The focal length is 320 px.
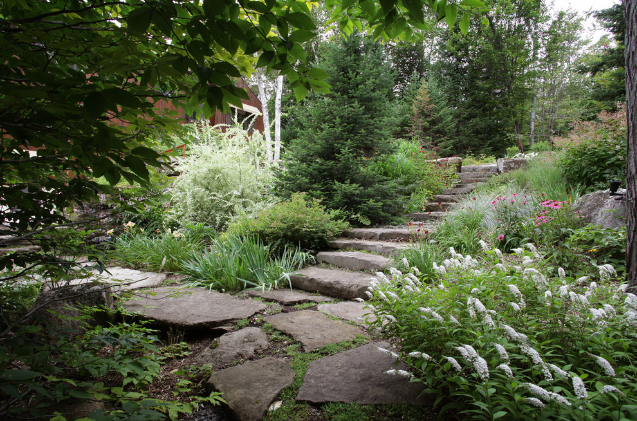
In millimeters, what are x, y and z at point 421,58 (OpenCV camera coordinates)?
(7206, -10618, 22328)

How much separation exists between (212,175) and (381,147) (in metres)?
3.22

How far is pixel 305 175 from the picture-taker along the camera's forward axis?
5.80 m

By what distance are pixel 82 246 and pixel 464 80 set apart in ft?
69.2

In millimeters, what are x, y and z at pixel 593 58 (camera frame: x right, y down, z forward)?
(13693, -7575, 15930)

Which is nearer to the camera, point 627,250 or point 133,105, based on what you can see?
point 133,105

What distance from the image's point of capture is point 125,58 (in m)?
0.92

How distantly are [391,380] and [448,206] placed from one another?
4.94 metres

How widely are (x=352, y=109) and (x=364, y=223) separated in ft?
6.72

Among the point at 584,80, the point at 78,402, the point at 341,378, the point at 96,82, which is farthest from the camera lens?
the point at 584,80

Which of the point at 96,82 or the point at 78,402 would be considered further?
the point at 78,402

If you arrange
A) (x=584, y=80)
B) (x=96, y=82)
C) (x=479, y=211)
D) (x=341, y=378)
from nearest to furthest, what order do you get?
(x=96, y=82), (x=341, y=378), (x=479, y=211), (x=584, y=80)

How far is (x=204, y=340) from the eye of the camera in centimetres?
246

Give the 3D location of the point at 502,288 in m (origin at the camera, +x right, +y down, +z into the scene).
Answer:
(0.92, 0.39, 1.60)

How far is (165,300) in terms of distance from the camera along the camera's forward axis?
3.01 meters

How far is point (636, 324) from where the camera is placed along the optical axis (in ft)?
4.16

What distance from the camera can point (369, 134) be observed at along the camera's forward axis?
19.5ft

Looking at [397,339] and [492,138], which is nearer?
[397,339]

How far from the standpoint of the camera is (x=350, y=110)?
5.68 m

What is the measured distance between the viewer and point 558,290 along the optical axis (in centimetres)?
155

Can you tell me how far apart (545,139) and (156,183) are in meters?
22.1

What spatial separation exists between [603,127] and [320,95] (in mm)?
4941

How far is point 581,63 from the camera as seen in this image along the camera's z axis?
16.9 m
